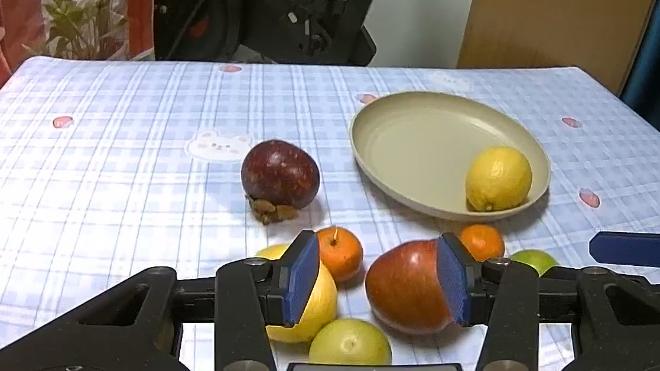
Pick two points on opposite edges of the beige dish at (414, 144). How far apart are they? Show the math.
True span ≈ 19.3 cm
Opposite edges: (351, 140), (550, 173)
Apparent span = √((550 − 351)² + (173 − 140)²) = 202 px
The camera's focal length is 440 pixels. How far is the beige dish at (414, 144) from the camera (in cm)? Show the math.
Distance = focal length × true span ÷ apparent span = 440 × 19.3 ÷ 202 = 42.0 cm
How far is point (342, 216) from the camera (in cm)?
35.1
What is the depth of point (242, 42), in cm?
130.2
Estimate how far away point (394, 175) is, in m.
0.391
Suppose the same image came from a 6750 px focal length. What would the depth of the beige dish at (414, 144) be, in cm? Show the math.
Distance = focal length × true span ÷ apparent span = 6750 × 19.3 ÷ 202 = 644.9 cm
